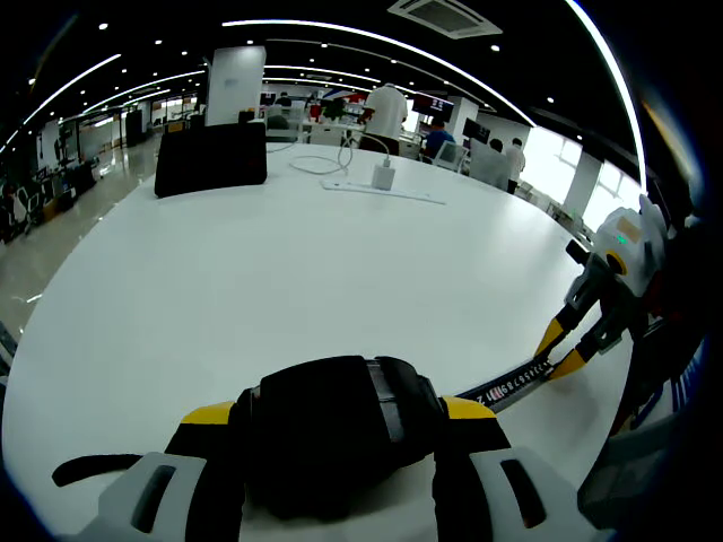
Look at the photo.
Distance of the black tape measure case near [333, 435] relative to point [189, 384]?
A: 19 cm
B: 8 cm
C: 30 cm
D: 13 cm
D: 13 cm

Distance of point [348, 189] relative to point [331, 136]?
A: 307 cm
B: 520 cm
A: 307 cm

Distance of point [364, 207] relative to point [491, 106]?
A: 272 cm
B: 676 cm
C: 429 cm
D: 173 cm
B: 676 cm

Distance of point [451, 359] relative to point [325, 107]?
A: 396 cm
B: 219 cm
A: 396 cm

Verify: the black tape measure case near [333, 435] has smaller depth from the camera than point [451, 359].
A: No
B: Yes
B: Yes

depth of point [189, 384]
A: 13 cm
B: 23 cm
A: 13 cm

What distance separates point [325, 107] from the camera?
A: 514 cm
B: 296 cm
B: 296 cm

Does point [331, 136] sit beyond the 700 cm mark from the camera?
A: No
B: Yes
A: No

